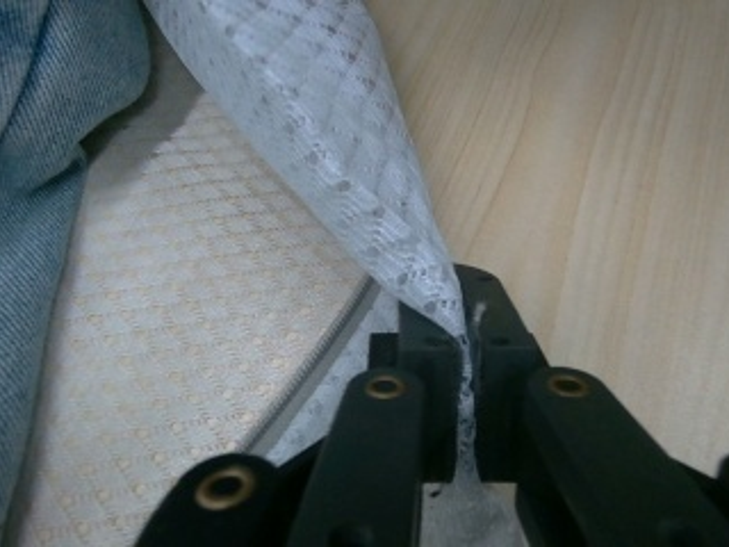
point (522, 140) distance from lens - 0.129 meters
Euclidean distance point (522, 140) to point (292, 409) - 0.089 meters
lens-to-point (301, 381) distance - 0.113 meters
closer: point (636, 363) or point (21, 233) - point (636, 363)
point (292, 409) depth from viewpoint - 0.106 meters
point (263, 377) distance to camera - 0.117 meters
